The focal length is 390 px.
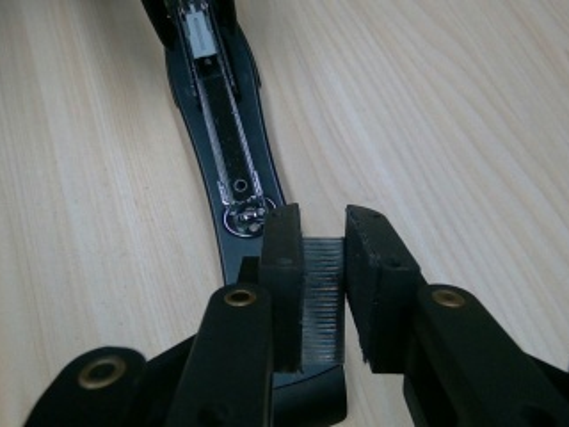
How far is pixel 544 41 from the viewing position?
24.5 cm

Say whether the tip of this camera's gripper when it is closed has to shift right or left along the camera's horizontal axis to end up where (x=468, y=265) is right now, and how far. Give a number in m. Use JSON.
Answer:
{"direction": "right", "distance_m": 0.089}

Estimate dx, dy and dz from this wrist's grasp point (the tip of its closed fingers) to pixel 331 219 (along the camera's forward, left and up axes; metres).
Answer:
(0.104, -0.016, 0.003)

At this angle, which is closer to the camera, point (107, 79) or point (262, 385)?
point (262, 385)

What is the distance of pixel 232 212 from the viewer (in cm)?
20.1

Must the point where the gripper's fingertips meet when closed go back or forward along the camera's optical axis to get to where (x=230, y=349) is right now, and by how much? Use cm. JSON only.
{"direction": "back", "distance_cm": 5.4}

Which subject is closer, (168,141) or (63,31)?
(168,141)

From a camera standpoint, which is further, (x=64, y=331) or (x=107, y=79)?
(x=107, y=79)

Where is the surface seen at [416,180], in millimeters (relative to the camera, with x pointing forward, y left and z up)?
(221, -76, 19)

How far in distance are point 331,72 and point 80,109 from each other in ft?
0.524

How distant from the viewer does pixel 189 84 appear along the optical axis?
217 mm

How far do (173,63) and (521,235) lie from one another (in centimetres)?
22.0

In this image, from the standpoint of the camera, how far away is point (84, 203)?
22.4 centimetres

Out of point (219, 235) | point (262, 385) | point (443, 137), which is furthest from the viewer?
point (443, 137)

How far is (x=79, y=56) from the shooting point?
0.837 feet

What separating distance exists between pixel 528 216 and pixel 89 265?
245 millimetres

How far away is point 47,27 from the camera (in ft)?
0.864

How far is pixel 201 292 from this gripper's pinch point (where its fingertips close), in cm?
11.5

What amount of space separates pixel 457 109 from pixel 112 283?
8.82 inches

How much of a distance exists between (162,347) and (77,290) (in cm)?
5.7

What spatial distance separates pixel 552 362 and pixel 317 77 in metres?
0.203

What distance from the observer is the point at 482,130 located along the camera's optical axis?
0.228m

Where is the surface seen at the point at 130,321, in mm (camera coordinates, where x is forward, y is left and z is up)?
(204, 81, -57)

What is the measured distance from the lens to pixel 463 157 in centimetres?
22.4

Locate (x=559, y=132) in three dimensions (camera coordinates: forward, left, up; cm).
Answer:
(22.6, -16.3, 4.8)

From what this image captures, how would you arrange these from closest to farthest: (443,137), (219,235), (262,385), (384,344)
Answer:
(262,385), (384,344), (219,235), (443,137)

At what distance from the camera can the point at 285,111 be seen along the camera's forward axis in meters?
0.237
